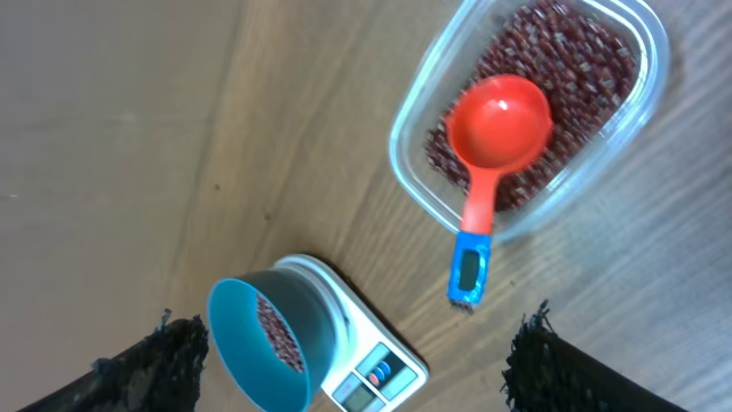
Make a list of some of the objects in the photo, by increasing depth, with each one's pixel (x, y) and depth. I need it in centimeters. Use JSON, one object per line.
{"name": "clear plastic container", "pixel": [453, 55], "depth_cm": 24.0}
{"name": "red measuring spoon", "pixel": [501, 125], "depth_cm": 25.9}
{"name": "white kitchen scale", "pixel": [371, 371], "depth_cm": 42.2}
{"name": "teal cup", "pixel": [238, 337], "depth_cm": 46.7}

